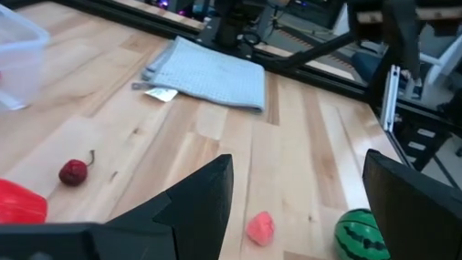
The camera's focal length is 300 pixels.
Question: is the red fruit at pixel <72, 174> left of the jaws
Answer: Yes.

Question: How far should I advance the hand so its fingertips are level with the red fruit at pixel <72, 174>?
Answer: About 13.6cm.

